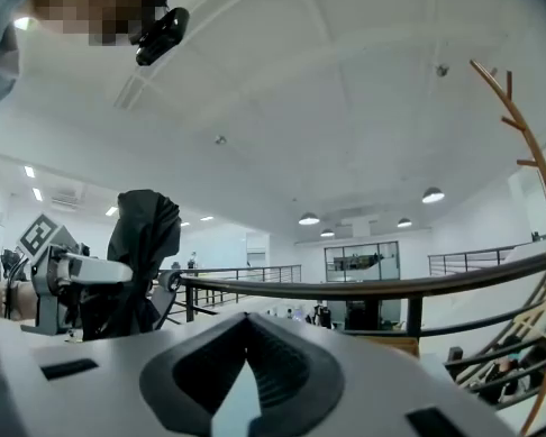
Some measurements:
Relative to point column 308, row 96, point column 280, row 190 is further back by 10.2 feet.
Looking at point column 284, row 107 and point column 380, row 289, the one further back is point column 284, row 107.
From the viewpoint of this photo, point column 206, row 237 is 18.7 feet away.
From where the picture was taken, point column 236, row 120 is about 9.4 feet away.
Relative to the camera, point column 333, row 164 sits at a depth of 14.3 feet.
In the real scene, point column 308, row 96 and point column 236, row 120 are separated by 4.4 feet, point to point.
